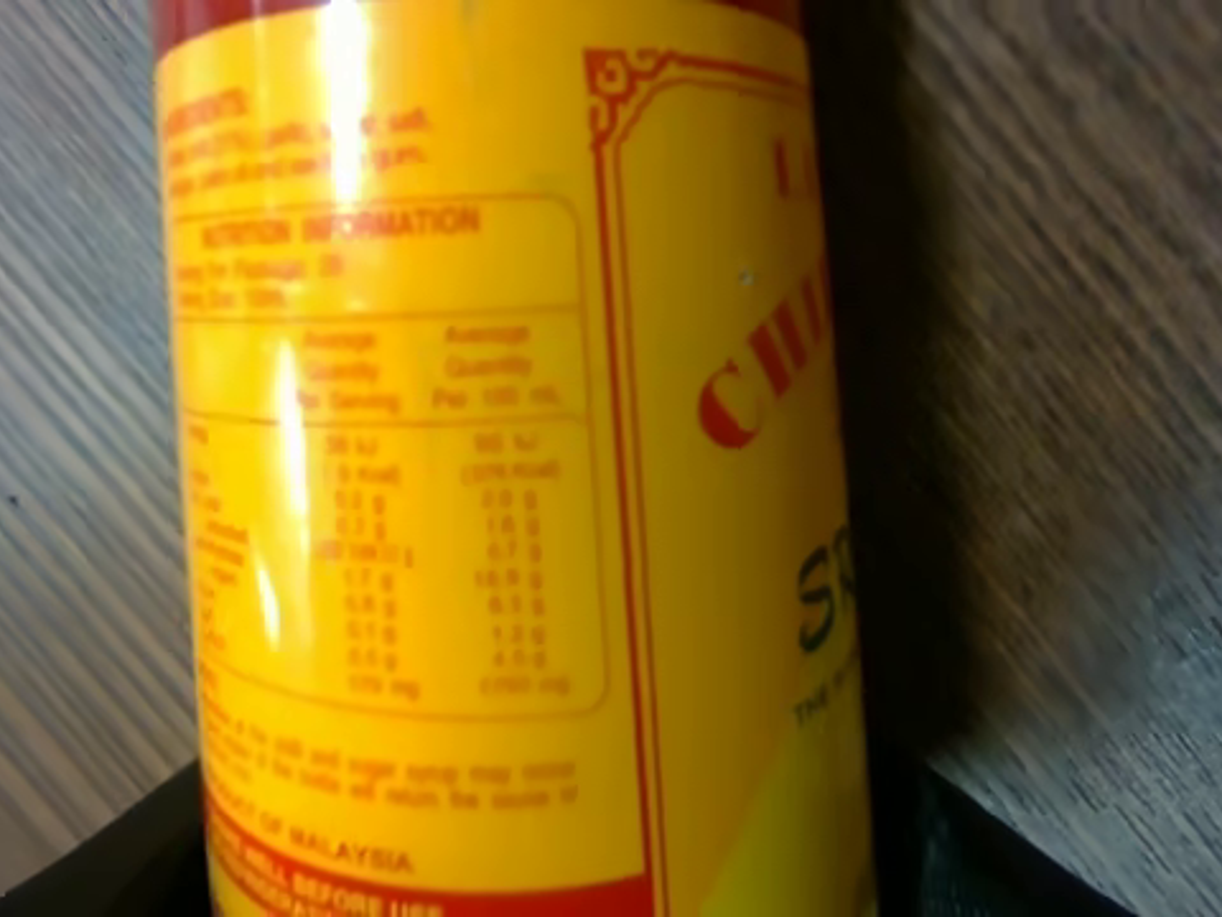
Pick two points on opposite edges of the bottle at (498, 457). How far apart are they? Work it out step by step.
True size ≈ 5.1 cm
Edge pixels: (185, 478), (838, 435)
Size in the image = √((838 − 185)² + (478 − 435)²) = 654 px
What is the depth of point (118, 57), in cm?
10.4
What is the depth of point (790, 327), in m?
0.061
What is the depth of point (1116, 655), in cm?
8.0
